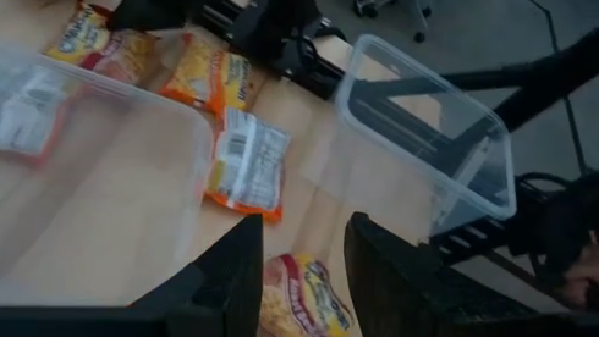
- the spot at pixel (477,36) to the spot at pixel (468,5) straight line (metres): 0.4
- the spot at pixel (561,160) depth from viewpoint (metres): 3.0
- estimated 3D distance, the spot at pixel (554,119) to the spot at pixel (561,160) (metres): 0.5
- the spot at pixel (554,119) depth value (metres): 3.3
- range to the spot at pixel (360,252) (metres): 0.1
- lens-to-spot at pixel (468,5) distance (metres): 3.6
